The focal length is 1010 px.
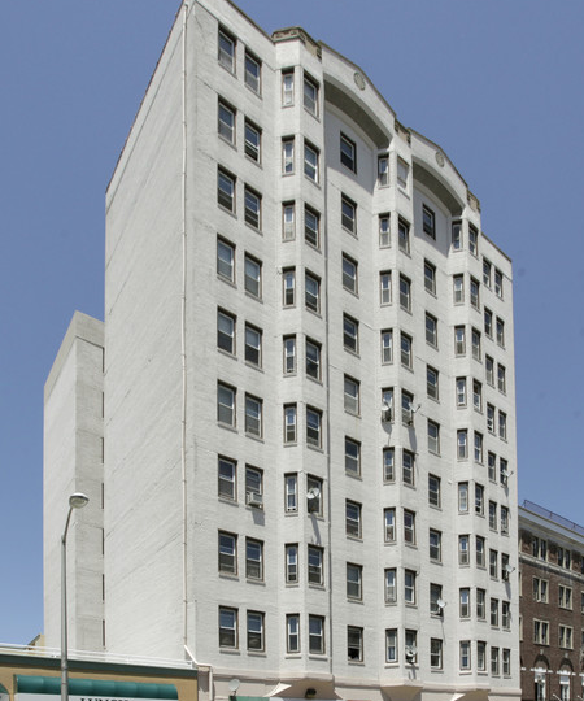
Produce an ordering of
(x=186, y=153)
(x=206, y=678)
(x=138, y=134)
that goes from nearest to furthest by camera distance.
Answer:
1. (x=206, y=678)
2. (x=186, y=153)
3. (x=138, y=134)

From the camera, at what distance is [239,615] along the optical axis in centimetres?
4158

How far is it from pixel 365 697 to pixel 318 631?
507 cm

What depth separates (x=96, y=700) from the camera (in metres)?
34.1

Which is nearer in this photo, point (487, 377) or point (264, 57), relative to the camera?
point (264, 57)

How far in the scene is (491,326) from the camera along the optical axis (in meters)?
65.7

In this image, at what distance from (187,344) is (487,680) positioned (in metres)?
27.5

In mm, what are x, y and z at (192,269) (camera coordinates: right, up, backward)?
(-4318, 3529, -43878)

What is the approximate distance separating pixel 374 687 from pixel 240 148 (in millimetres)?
26332

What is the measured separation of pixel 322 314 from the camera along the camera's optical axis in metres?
49.3

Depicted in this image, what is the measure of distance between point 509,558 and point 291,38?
33.5 m

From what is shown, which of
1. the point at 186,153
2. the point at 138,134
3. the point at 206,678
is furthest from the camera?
the point at 138,134

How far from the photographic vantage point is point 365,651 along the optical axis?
47.7 m

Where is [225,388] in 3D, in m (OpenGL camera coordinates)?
(-2.93, -1.68, -44.15)

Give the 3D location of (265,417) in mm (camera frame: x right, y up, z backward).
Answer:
(-1206, -3031, -45655)

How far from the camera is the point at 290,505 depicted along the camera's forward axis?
45.1 m

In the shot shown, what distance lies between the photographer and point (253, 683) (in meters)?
41.1

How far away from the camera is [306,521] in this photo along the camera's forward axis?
44.8 meters

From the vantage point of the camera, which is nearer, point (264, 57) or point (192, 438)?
point (192, 438)

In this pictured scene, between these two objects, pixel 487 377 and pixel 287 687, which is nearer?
pixel 287 687

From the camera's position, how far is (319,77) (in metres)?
51.9

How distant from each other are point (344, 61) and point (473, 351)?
18.8m

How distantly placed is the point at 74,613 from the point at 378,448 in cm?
2140
